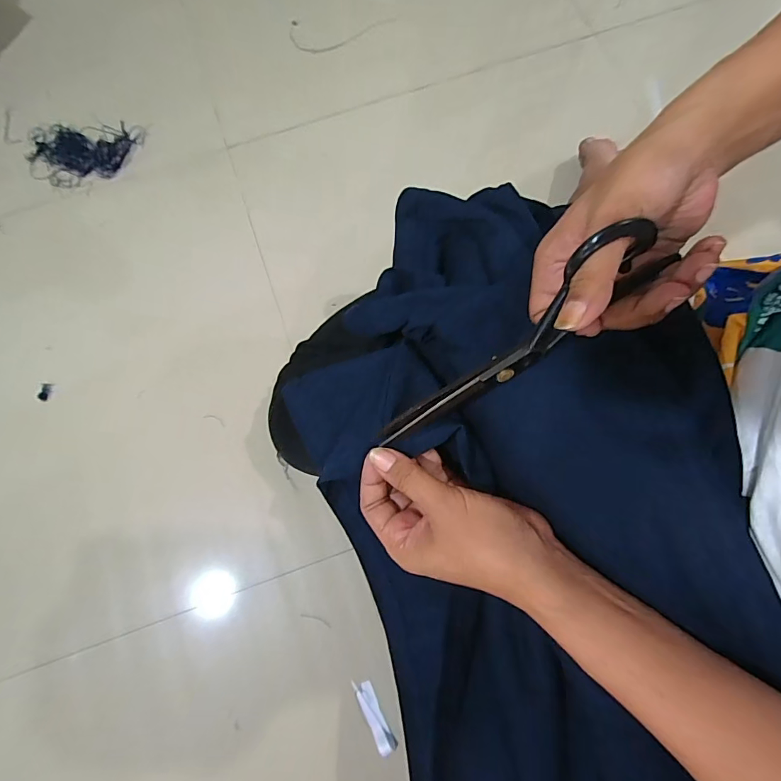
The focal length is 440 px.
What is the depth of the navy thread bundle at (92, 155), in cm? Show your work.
Opposite edges: (30, 142), (144, 138)
True size: about 16.7 cm
Size in pixels = sqrt((144 - 30)^2 + (142 - 138)^2) = 114 px
Depth = focal length * true size / size in pixels = 440 * 16.7 / 114 = 64.5 cm
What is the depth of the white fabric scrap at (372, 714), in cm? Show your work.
Opposite edges: (361, 682), (391, 754)
True size: about 8.5 cm
Size in pixels = sqrt((391 - 361)^2 + (754 - 682)^2) = 78 px
Depth = focal length * true size / size in pixels = 440 * 8.5 / 78 = 47.9 cm
